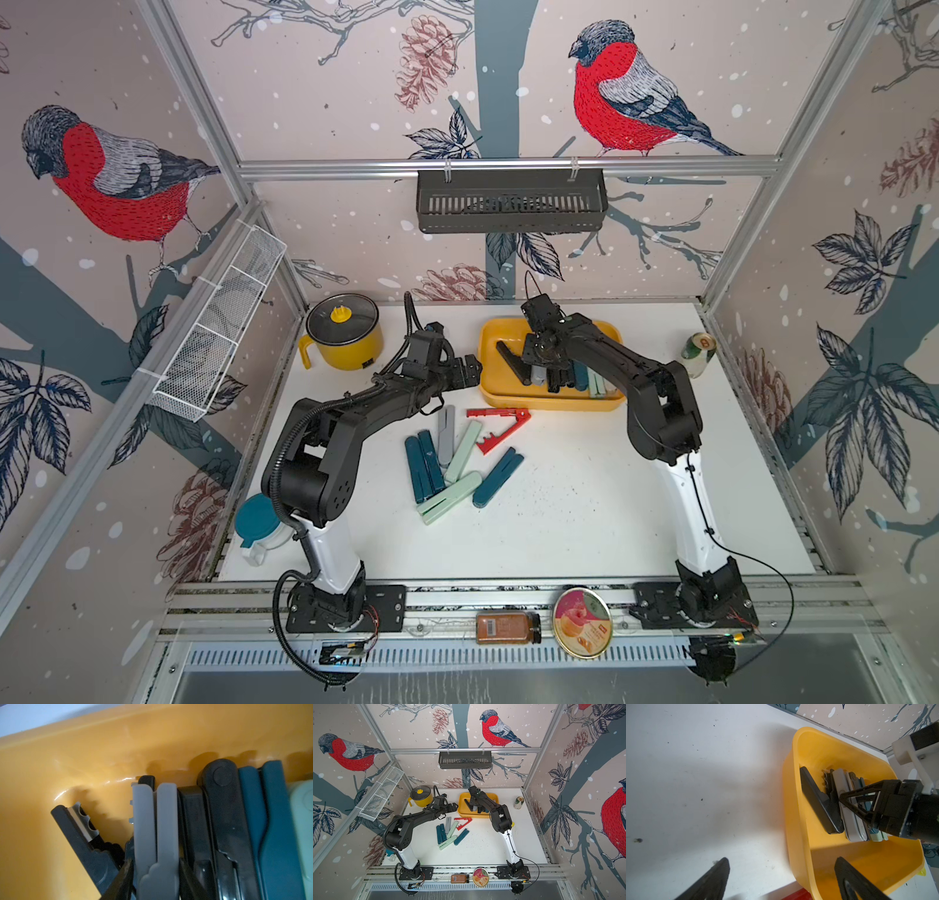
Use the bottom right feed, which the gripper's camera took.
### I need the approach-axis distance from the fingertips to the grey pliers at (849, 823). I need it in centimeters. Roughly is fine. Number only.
11

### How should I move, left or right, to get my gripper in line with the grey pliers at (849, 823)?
right

